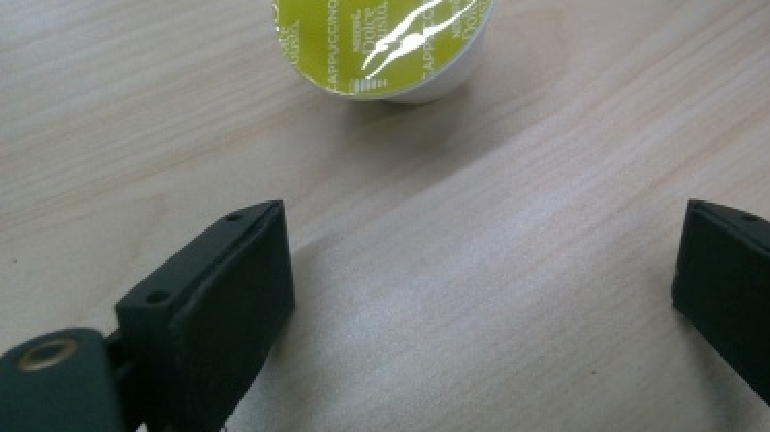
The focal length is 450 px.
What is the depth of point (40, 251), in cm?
11.1
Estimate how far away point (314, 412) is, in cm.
9.5
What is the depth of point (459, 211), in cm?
11.6
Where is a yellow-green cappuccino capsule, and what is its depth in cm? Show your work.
Pixel: (387, 17)
Edges: (275, 24), (486, 24)
Span in the image = 486 - 275 = 211 px
True span ≈ 4.9 cm
Depth = focal length · true span / span in the image = 450 · 4.9 / 211 = 10.5 cm
